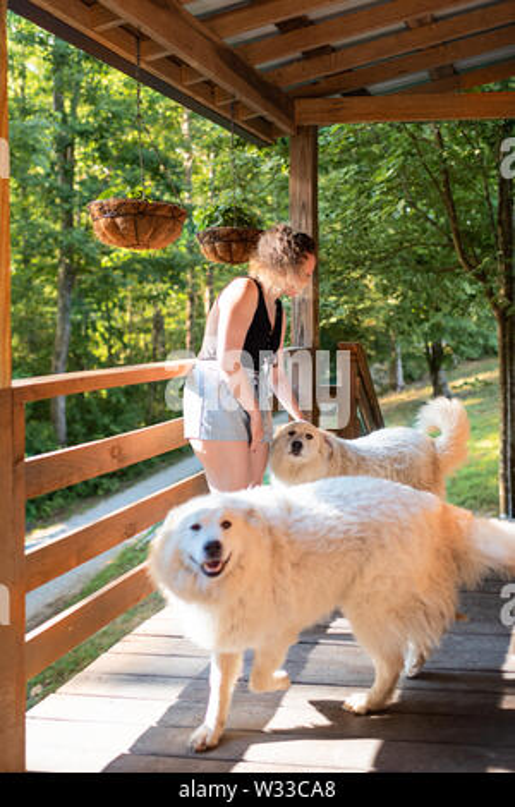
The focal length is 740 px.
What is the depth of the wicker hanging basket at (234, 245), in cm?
385.9
